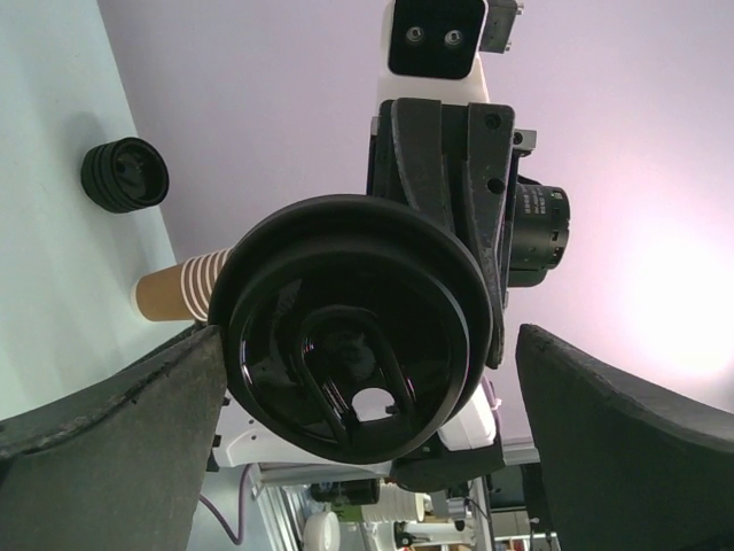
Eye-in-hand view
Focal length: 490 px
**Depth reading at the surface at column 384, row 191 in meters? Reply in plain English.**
Approximately 0.228 metres.

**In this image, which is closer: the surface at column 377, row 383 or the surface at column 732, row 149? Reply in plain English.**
The surface at column 377, row 383, by the look of it.

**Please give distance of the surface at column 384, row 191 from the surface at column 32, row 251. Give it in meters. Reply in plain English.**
Approximately 0.481 metres.

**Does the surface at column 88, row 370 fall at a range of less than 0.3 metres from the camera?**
No.

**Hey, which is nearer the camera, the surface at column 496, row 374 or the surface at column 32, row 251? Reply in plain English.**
The surface at column 32, row 251 is the nearer one.

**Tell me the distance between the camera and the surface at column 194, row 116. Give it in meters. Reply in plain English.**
I'd estimate 0.803 metres.

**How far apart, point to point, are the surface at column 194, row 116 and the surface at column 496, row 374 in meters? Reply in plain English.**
Around 0.668 metres, point to point.

